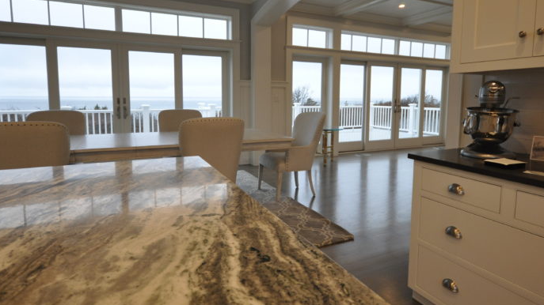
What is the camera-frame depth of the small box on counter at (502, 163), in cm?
133.6
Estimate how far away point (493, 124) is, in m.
1.486
